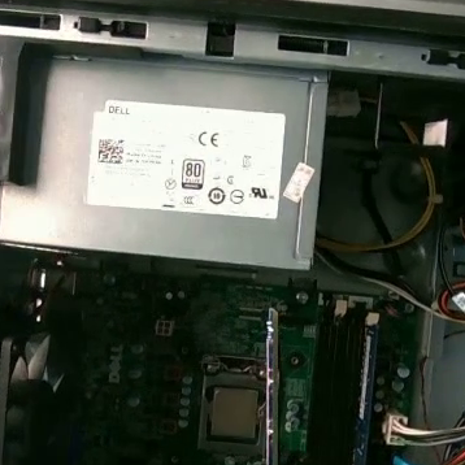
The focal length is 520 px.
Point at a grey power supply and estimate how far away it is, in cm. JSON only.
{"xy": [173, 163], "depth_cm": 20.8}
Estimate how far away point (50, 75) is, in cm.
20.7
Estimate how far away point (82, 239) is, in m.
0.209
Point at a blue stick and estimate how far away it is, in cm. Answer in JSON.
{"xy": [361, 416], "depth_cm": 32.8}
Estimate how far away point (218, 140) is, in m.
0.208
